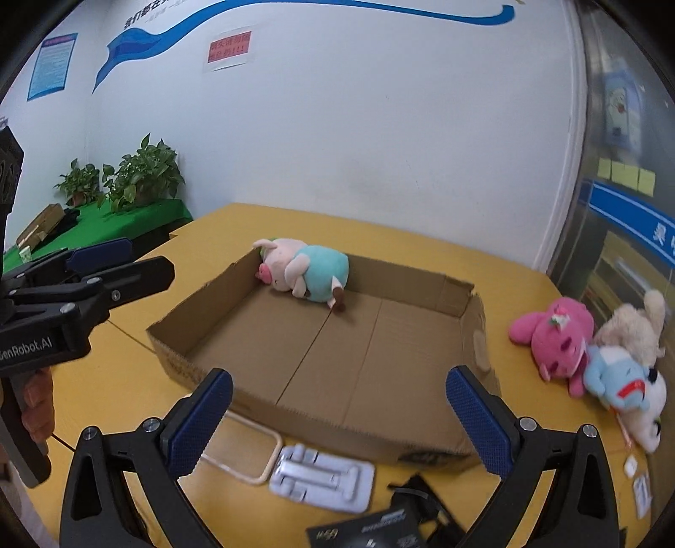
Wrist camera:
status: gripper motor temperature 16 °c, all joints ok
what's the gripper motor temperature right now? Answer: the gripper motor is at 16 °c.
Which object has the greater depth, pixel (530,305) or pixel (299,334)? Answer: Pixel (530,305).
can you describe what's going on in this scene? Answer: an open cardboard box sits on a yellowish table with a plush pig in a light blue outfit lying inside it. more stuffed toys are piled on the right, some small items lie in front of the box, and gripper jaws with blue pads reach in from the bottom. a hand holding another black gripper device shows on the left, with a white wall and some plants behind.
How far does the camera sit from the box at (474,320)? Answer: 41.4 centimetres.
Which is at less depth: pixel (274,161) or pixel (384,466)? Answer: Pixel (384,466).
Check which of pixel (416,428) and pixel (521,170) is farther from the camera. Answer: Pixel (521,170).
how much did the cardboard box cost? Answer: i can't tell what it cost from a photo.
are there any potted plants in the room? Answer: yes, there are leafy green plants in the back on the left.
